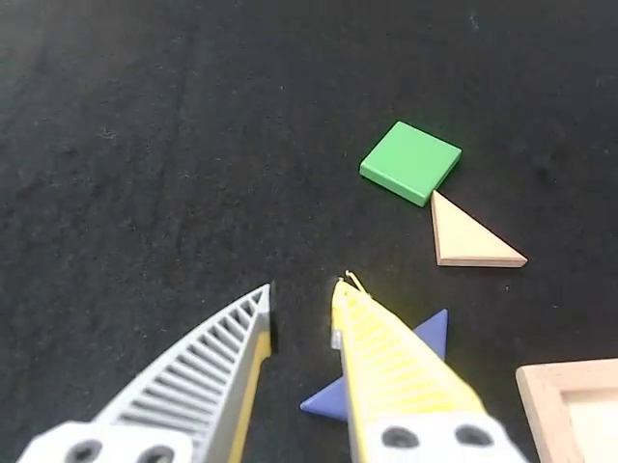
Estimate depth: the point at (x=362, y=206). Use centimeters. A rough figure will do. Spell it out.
twenty-one centimetres

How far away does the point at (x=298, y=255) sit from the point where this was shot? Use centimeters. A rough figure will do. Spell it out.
nineteen centimetres

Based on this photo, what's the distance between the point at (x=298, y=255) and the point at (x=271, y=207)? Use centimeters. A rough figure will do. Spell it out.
three centimetres

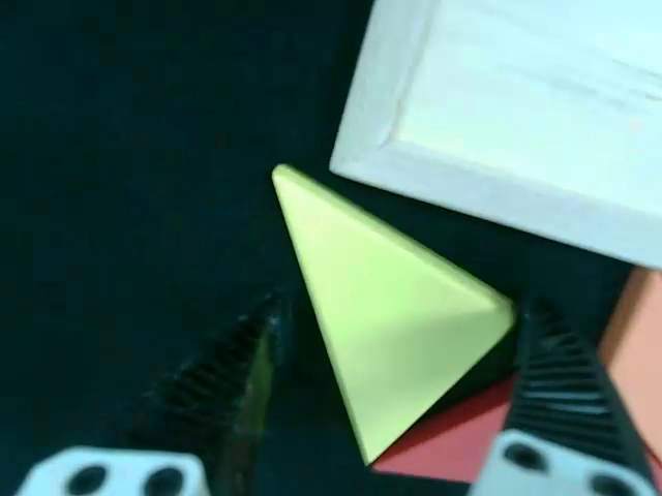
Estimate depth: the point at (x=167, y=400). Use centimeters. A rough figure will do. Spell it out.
nine centimetres

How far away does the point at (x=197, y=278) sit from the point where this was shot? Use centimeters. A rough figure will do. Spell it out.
thirteen centimetres

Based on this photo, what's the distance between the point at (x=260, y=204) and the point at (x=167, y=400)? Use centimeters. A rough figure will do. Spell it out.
five centimetres

